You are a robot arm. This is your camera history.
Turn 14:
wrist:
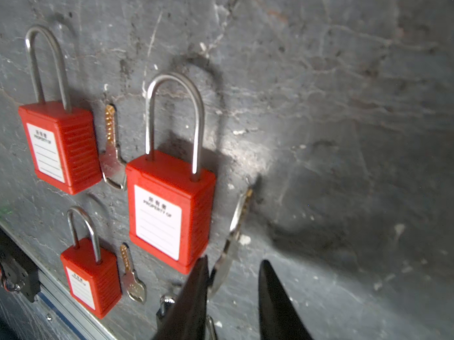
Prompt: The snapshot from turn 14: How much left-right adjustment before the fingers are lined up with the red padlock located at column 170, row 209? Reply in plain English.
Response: 2.6 centimetres to the left, approximately.

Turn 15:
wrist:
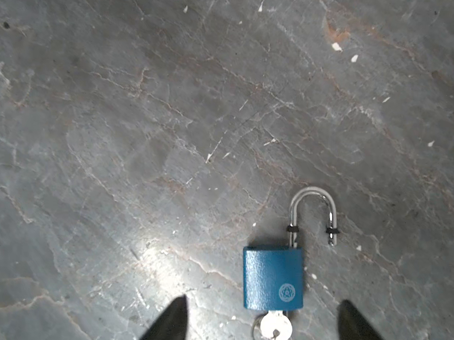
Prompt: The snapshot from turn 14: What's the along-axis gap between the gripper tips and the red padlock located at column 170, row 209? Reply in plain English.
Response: Around 1.4 centimetres forward.

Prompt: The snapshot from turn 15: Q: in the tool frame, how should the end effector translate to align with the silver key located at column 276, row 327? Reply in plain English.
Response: Correction is 1.0 centimetres to the right and 6.5 centimetres down.

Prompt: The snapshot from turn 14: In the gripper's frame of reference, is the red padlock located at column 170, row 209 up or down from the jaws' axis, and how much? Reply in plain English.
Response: Roughly 1.9 centimetres up.

